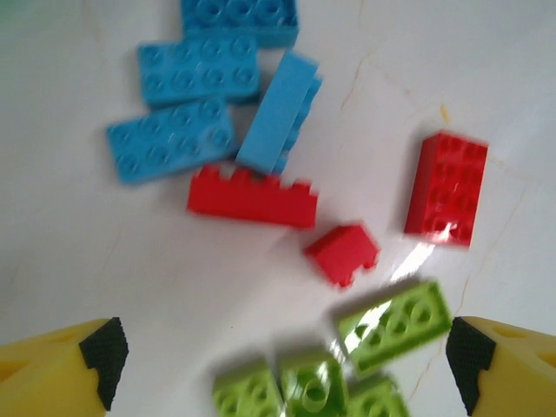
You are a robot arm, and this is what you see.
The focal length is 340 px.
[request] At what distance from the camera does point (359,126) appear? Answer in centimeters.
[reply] 21.0 centimeters
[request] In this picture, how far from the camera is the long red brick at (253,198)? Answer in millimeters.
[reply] 168 millimeters
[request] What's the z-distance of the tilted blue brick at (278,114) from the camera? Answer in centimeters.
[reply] 17.3 centimeters
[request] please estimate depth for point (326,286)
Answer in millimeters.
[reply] 200 millimeters
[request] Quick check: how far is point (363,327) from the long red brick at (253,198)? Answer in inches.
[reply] 3.8 inches
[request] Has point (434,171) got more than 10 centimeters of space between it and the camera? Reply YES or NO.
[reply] YES
